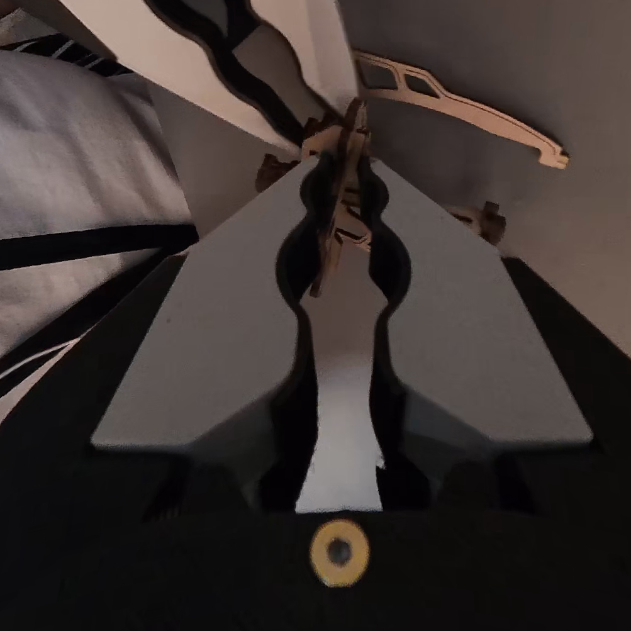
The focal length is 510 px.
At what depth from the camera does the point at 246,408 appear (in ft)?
0.240

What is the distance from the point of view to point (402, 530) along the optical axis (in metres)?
0.058

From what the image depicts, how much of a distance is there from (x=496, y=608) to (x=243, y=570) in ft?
0.078

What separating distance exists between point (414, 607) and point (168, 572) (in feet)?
0.077

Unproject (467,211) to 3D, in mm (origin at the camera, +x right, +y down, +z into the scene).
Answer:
(51, -36, 162)

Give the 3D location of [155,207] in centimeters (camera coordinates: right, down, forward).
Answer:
(-10.2, -7.3, 32.3)

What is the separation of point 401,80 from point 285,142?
0.052m

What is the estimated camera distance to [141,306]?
8.8 cm

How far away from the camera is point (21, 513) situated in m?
0.066

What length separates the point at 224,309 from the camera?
0.087 meters

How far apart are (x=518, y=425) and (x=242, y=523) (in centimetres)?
3.6

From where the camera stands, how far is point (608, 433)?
0.068m

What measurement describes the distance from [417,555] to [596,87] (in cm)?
13.3

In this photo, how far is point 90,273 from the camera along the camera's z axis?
0.300 m

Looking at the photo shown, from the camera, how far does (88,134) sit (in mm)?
295

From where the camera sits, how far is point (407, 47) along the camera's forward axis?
164 millimetres

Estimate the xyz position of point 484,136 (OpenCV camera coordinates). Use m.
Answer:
(0.058, -0.062, 0.161)
